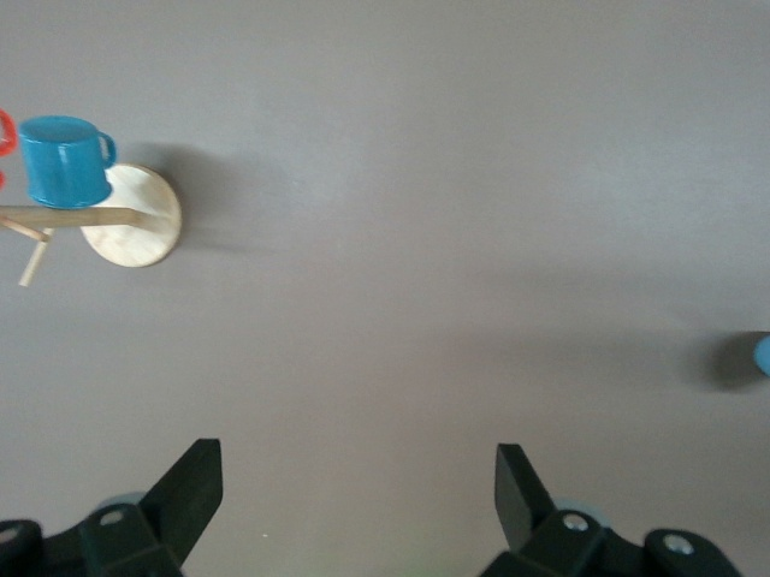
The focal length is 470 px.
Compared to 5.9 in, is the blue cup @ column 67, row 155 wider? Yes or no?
No
